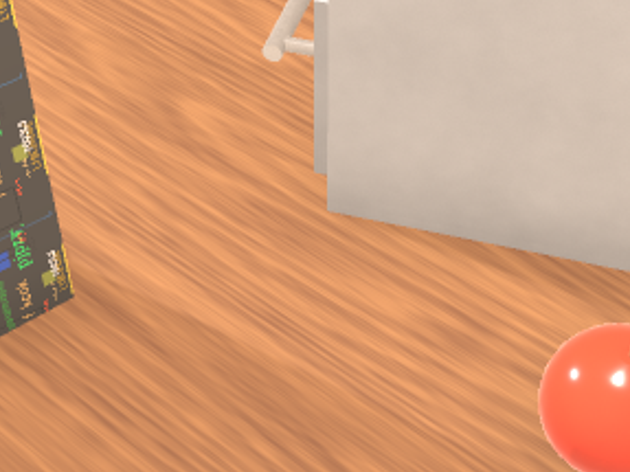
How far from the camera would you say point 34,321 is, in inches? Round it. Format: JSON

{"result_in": 24}

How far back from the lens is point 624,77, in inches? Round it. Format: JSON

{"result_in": 22}

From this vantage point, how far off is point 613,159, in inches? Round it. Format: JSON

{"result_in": 23}

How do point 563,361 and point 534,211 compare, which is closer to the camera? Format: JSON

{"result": "point 563,361"}

